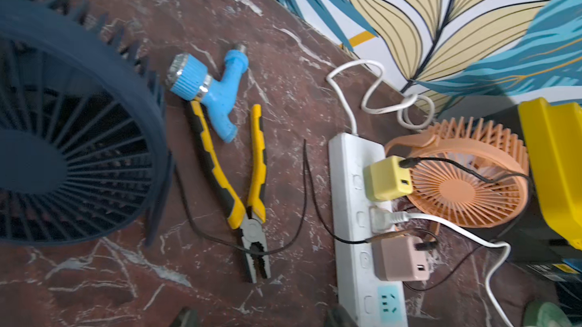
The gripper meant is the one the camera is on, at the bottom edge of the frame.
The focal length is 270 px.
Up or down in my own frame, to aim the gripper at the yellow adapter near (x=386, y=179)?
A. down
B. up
A. down
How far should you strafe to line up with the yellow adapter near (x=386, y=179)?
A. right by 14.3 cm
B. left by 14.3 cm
A. right by 14.3 cm
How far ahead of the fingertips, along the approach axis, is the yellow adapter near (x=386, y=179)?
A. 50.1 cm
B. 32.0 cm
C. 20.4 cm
C. 20.4 cm
